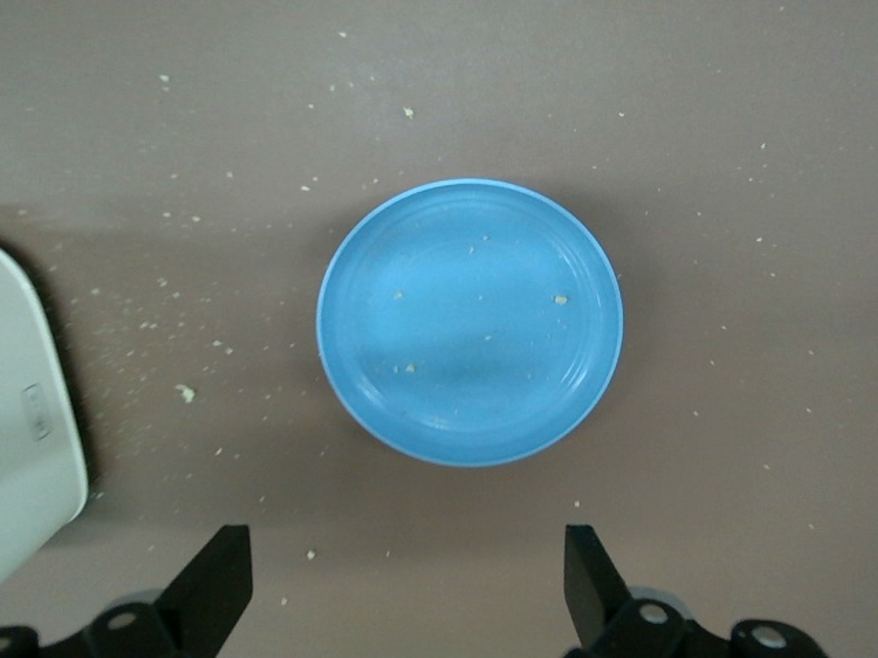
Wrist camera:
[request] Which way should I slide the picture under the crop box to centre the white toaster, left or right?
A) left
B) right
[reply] B
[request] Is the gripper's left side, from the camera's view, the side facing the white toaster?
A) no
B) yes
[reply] B
